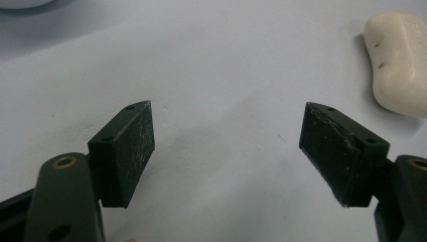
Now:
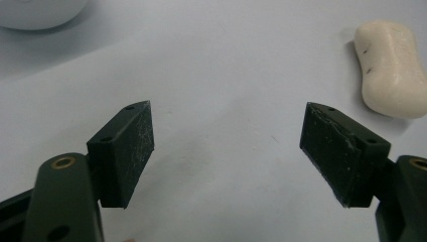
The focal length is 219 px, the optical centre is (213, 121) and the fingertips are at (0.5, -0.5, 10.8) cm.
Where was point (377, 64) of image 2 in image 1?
[390, 58]
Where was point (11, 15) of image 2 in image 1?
out of view
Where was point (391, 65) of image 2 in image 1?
[406, 59]
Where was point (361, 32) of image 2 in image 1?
[372, 24]
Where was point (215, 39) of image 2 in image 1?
[216, 28]
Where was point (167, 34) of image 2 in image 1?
[164, 21]
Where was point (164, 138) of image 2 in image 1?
[162, 137]
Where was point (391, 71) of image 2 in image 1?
[406, 65]
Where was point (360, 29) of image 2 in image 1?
[371, 21]
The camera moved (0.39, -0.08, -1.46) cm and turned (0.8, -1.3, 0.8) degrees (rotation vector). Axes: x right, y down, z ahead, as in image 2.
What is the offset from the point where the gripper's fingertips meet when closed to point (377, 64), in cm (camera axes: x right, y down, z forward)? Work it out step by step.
Match in image 1: (390, 58)
Lens distortion: small
With the camera's turn undone = (390, 58) rotated by (-0.8, 1.3, -0.8) degrees = (397, 58)
Shift in x = 397 - 377 = 20 px
Pixels from centre = 397 - 213 = 184 px
Depth = (focal length × move right - pixels from centre × move ahead) / shift = (219 × 0.39 - 184 × (-1.46)) / 20 = (85.41 - (-268.64)) / 20 = 354.05 / 20 = 17.7 cm
Right of the camera ≈ 13.4 cm
Down from the camera ≈ -4.7 cm
Offset = (right, down, depth) - fingertips = (13.4, -4.7, 17.7) - (0.5, -0.5, 10.8) = (12.9, -4.2, 6.9) cm
Between the fingers? no
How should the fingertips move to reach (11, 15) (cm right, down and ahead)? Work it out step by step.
Match in image 1: out of view, so can't triangulate
Depth ≈ 12.9 cm
Right of the camera = (x - centre x) × depth / focal length = (11 - 213) × 12.9 / 219 = -11.9 cm
Down from the camera = (y - centre y) × depth / focal length = (15 - 121) × 12.9 / 219 = -6.2 cm
Offset = (right, down, depth) - fingertips = (-11.9, -6.2, 12.9) - (0.5, -0.5, 10.8) = (-12.4, -5.7, 2.1) cm
Between the fingers? no
